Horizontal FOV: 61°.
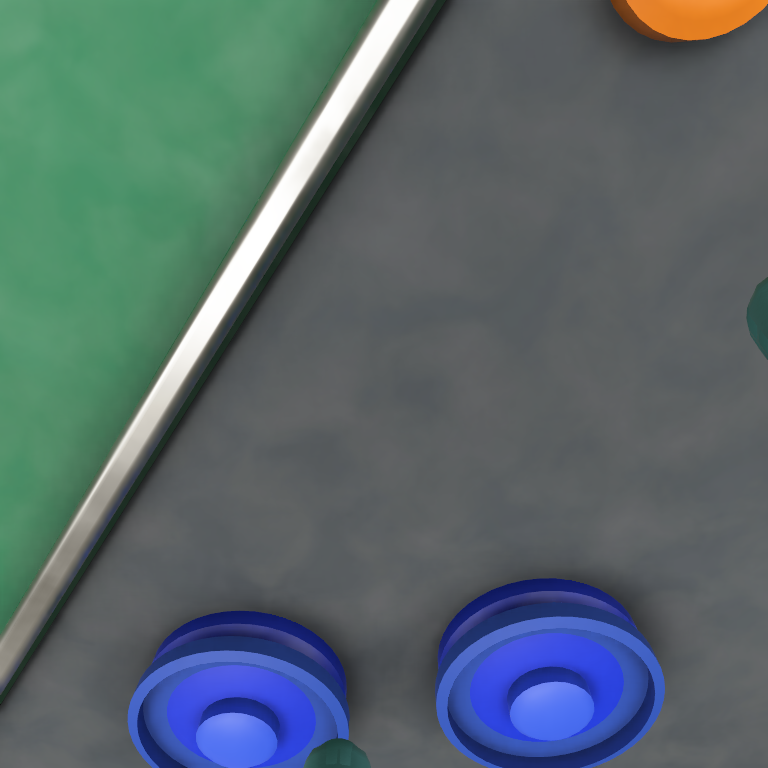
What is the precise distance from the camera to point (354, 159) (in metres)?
0.275

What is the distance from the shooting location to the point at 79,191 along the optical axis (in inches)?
11.36

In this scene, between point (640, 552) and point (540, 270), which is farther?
point (640, 552)

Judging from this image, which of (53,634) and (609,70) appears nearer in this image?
(609,70)

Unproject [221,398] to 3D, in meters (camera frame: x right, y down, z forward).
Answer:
(-0.080, 0.007, 0.322)

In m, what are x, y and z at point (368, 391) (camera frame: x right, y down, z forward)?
(-0.008, 0.004, 0.320)

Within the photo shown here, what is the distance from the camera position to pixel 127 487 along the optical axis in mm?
323

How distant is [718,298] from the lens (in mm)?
300

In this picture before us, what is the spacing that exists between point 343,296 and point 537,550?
0.582ft

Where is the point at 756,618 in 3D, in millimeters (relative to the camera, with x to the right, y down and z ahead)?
(216, 136, 381)

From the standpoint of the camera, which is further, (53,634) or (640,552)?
(53,634)

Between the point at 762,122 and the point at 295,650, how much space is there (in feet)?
1.111

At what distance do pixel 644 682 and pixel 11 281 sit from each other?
391mm

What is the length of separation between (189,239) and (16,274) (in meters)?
0.084

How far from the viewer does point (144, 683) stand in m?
0.360

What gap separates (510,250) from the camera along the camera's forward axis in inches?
11.44

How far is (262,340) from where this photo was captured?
0.309 m

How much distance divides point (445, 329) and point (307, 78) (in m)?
0.122

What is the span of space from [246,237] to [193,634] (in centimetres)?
23.3

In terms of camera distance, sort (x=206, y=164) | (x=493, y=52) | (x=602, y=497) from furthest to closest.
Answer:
1. (x=602, y=497)
2. (x=206, y=164)
3. (x=493, y=52)

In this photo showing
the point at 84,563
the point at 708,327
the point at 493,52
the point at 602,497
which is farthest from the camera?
the point at 84,563

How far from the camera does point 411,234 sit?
28.8cm

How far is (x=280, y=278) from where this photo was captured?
0.296m
